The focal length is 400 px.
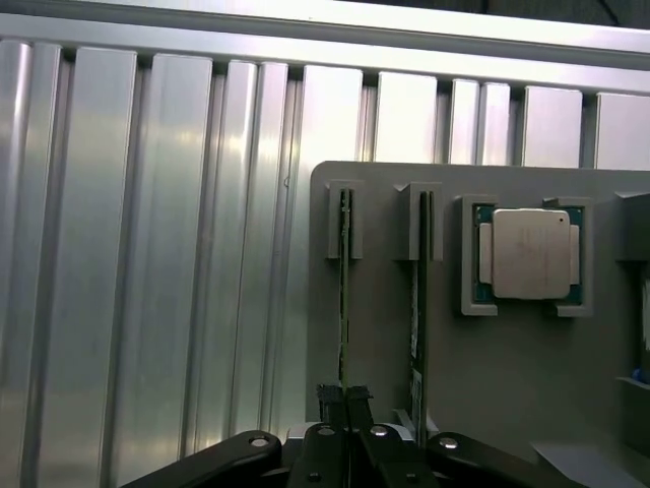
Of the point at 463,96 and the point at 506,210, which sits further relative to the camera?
the point at 463,96

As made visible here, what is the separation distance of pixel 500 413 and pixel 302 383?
0.332 ft

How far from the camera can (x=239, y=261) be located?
8.16 inches

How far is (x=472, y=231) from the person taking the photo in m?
0.193

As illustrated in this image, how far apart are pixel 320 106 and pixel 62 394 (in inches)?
7.85

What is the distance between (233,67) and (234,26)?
0.023 metres

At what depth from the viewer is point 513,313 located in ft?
0.661

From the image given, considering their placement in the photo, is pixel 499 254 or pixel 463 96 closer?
pixel 499 254

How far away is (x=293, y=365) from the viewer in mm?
204

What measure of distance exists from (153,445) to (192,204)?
0.410 ft

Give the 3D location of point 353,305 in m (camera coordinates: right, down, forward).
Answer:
(0.015, 0.028, 0.200)

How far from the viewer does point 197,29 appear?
0.692 ft

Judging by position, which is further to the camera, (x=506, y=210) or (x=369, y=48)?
(x=369, y=48)

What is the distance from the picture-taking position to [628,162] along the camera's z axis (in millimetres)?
213

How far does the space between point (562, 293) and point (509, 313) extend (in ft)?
0.085

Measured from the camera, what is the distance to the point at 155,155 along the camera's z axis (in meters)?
0.207

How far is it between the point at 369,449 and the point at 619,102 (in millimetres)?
229

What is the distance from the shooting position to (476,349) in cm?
20.0

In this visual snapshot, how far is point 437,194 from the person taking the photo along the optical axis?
0.589ft

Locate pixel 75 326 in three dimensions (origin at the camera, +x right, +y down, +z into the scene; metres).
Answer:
(-0.127, 0.040, 0.203)

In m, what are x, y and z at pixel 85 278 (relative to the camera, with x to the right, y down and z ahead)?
(-0.122, 0.015, 0.204)
